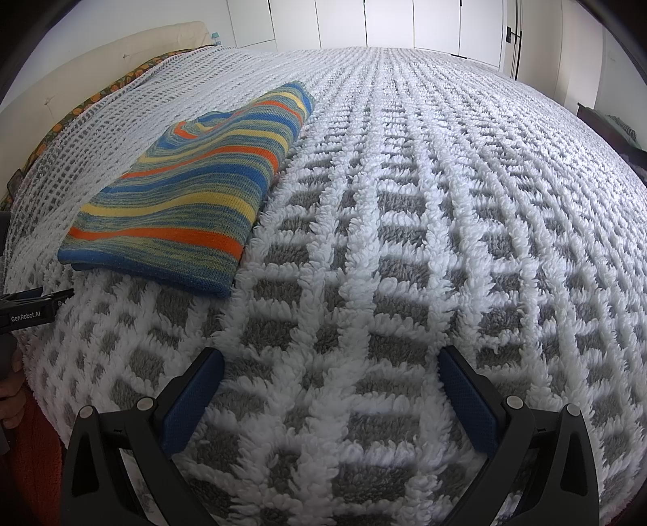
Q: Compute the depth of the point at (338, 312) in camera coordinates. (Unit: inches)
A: 4.9 inches.
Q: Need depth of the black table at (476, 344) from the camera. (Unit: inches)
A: No black table in this image.
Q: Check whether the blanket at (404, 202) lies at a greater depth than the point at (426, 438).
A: Yes.
